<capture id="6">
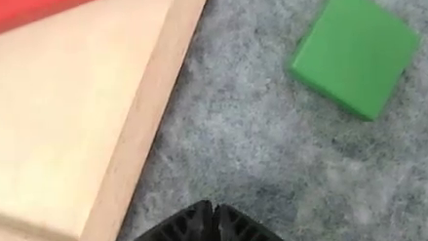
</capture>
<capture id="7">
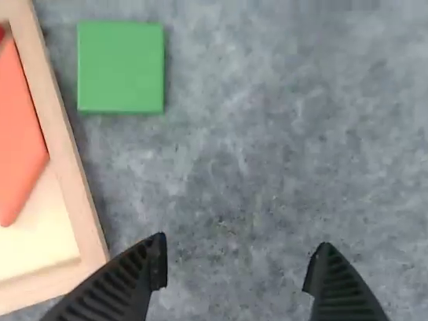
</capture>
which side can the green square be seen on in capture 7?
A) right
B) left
B) left
